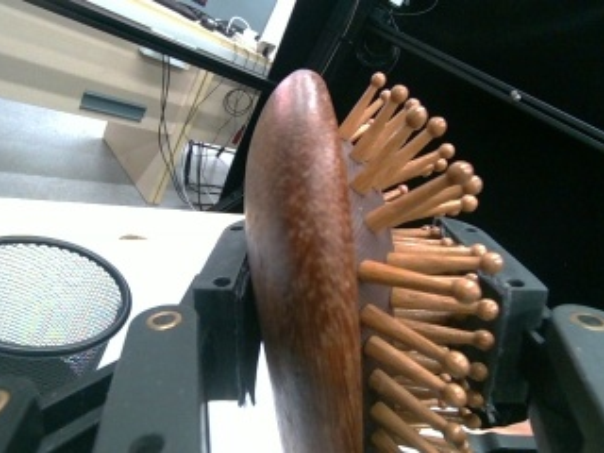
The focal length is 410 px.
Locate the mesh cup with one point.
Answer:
[23, 312]

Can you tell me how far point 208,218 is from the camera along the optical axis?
604 mm

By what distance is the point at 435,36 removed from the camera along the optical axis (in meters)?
1.278

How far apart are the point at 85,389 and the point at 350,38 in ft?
4.816

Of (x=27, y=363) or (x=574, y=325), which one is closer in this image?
(x=574, y=325)

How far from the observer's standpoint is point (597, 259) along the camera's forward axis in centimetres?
101.6

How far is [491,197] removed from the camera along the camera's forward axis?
3.829ft

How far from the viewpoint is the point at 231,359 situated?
83 millimetres

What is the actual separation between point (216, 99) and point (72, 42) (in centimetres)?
52.5

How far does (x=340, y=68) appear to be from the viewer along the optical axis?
142.3cm

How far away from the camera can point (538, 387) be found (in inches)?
3.02

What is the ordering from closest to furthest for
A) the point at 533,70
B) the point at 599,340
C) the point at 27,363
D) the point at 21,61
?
the point at 599,340 < the point at 27,363 < the point at 533,70 < the point at 21,61

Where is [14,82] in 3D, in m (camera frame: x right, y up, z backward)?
(-0.842, 0.423, -1.198)

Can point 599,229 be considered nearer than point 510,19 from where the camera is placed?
Yes

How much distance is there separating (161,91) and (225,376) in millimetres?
1546

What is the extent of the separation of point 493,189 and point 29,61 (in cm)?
138.8

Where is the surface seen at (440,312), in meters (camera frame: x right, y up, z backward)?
(0.029, -0.018, -0.084)

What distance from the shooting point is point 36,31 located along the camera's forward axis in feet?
3.760
